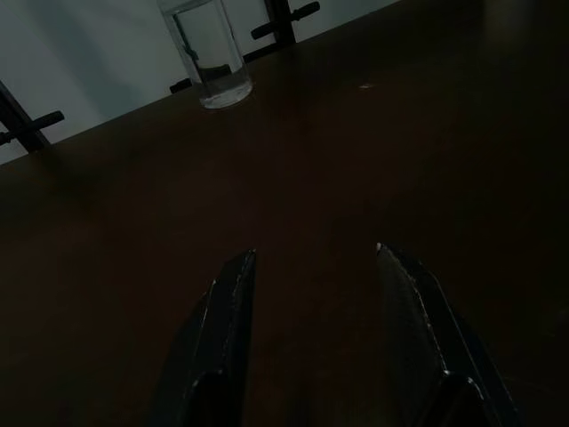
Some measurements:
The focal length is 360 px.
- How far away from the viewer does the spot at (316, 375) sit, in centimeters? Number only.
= 14.2
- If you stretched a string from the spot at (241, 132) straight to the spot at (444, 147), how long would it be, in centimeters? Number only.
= 19.1
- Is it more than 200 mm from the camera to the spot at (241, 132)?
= yes
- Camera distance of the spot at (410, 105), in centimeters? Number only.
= 29.7
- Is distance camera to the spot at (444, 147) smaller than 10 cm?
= no
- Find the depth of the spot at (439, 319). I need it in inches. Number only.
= 2.9
